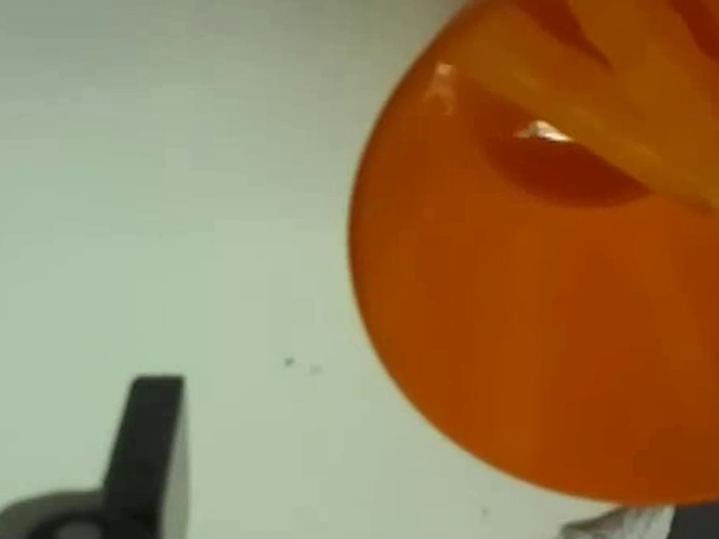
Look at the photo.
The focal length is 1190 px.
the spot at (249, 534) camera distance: 27.8 cm
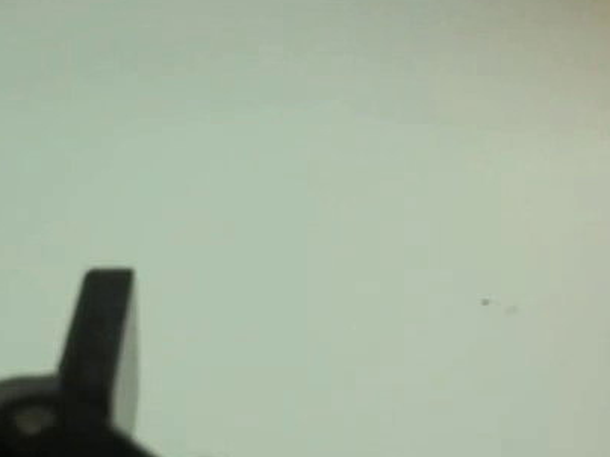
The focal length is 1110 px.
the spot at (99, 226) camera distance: 27.3 cm
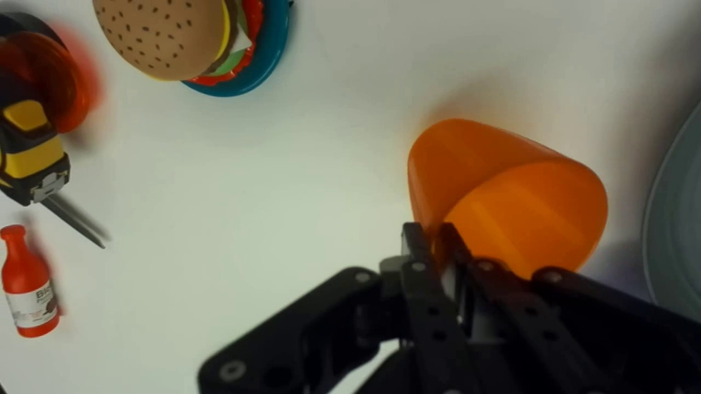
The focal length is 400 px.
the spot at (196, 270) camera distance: 32.8 cm
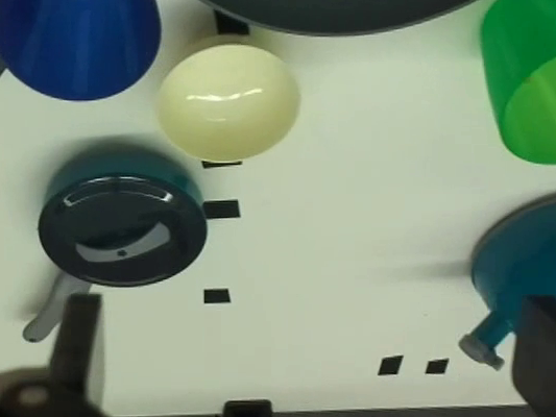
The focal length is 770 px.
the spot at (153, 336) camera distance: 63.9 cm
